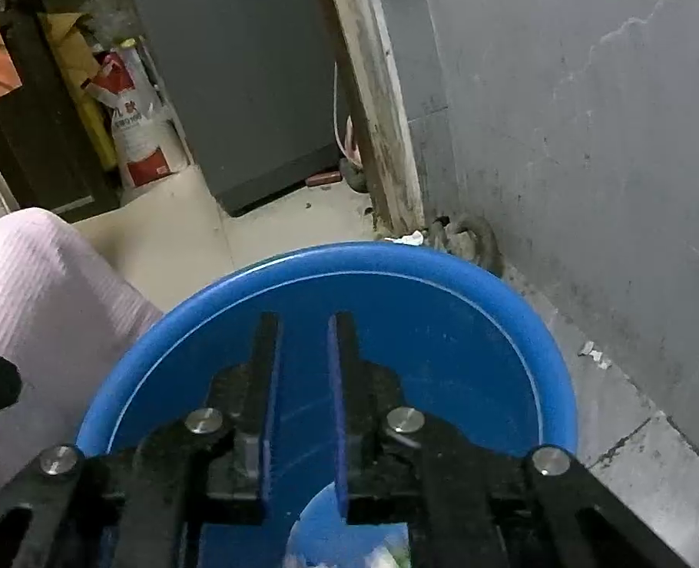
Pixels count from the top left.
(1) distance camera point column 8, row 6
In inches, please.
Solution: About 37.2 in.
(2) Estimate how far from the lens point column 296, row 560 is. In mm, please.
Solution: Approximately 389 mm.
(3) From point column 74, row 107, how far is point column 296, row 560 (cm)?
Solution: About 147.7 cm, straight-line.
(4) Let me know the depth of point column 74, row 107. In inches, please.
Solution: Depth: 50.0 in.
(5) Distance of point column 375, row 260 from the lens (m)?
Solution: Roughly 0.301 m from the viewpoint.
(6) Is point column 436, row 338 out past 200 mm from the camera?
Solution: Yes.
